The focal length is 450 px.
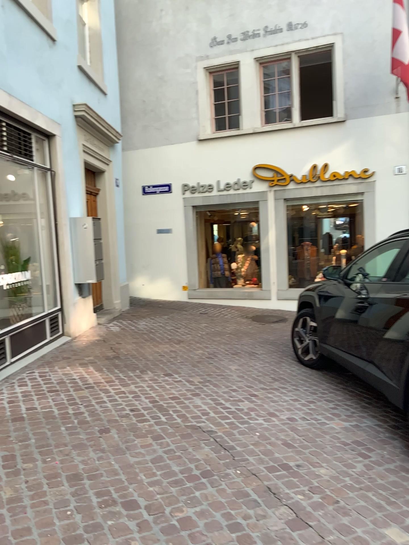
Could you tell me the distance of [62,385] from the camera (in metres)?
4.14

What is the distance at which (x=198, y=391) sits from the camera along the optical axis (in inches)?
164

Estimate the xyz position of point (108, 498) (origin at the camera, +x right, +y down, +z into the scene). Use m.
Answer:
(-0.51, 1.20, 2.38)

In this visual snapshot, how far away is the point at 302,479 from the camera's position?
2.69 meters

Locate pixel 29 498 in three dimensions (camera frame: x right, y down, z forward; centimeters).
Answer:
(-92, 119, 237)

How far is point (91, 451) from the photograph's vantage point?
288 cm

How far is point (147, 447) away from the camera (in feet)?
9.78

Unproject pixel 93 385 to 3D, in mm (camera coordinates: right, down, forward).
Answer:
(-1029, 1056, 4168)

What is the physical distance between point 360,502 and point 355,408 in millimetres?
1592

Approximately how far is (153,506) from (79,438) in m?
0.95

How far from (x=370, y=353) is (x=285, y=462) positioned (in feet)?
4.62

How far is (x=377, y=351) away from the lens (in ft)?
12.4

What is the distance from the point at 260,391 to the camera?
4.27 m

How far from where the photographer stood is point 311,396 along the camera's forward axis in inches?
167

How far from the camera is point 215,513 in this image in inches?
90.1
